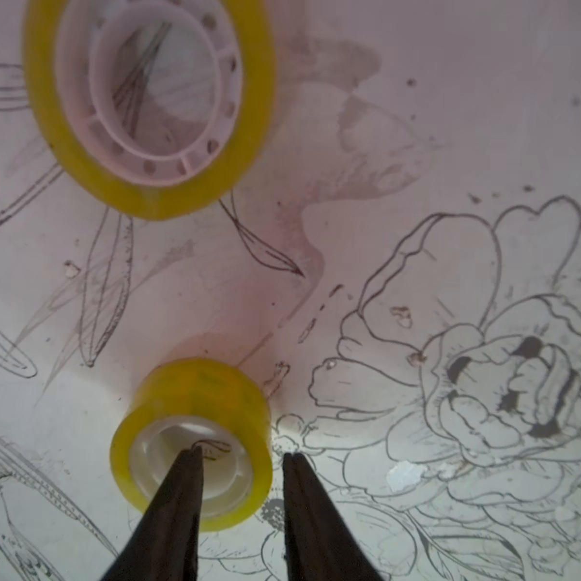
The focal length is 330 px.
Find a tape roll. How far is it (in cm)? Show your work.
Pixel: (198, 404)
Opposite edges: (124, 419), (272, 465)
Size in the image = √((272 − 124)² + (465 − 419)²) = 155 px
Real size ≈ 4.2 cm
Distance from the camera = focal length × real size / size in the image = 330 × 4.2 / 155 = 8.9 cm
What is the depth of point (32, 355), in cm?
10.3
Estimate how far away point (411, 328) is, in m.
0.091
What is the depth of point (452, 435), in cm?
10.1
